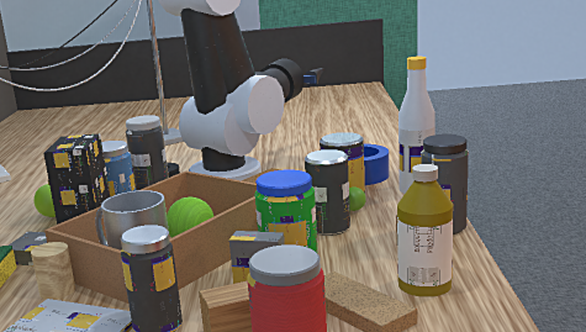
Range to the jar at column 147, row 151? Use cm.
That's 133.0 cm.
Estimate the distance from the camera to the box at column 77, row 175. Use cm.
Depth: 111.8 cm.
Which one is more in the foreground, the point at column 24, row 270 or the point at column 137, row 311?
The nearer one is the point at column 137, row 311.
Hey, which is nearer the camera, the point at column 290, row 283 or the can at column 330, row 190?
The point at column 290, row 283, it seems.
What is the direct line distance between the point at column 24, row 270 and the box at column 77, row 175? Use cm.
Just about 17.0 cm.
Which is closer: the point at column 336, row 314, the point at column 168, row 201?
Should be the point at column 336, row 314.
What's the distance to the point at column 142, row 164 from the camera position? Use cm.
I'd say 133.7 cm.
